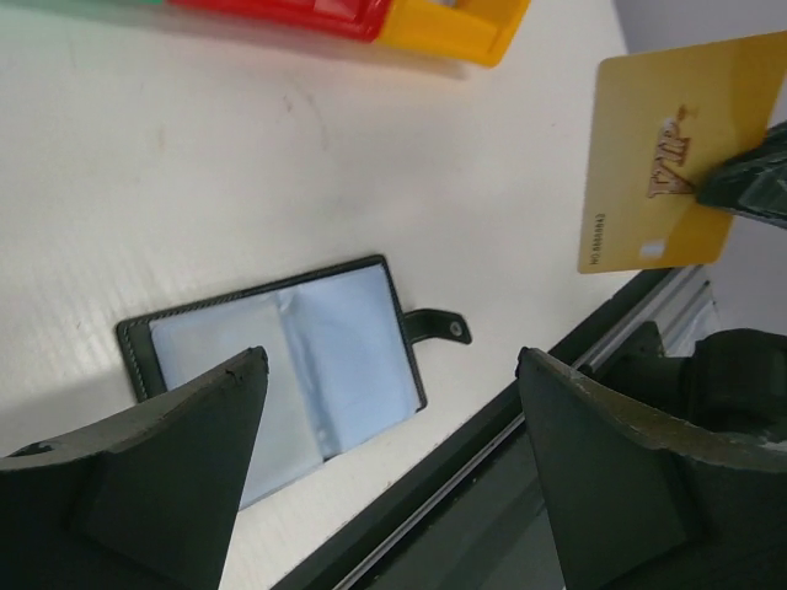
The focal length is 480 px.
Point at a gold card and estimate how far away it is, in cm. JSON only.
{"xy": [681, 110], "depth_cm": 15.2}
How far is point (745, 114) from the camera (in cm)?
15.0
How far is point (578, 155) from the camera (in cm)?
48.2
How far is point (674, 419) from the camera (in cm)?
8.8
